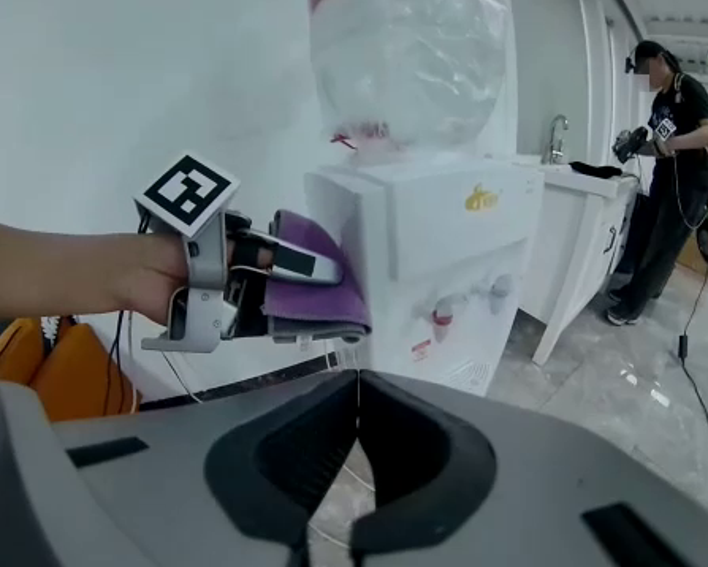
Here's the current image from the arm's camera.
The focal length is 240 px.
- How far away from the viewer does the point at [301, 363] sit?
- It's 101.5 cm away.
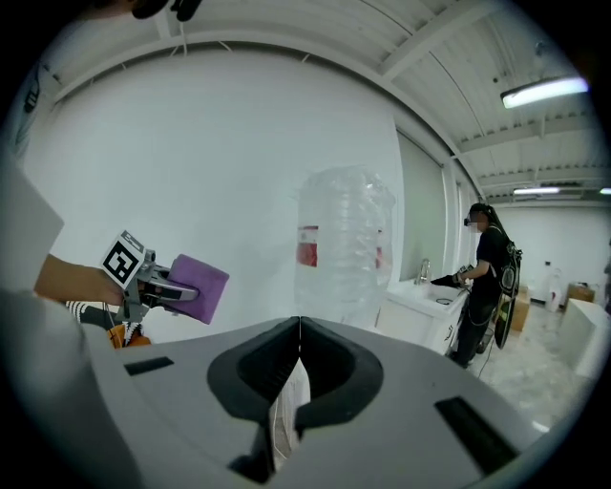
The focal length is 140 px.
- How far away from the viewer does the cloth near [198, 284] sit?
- It's 25.6 cm away.
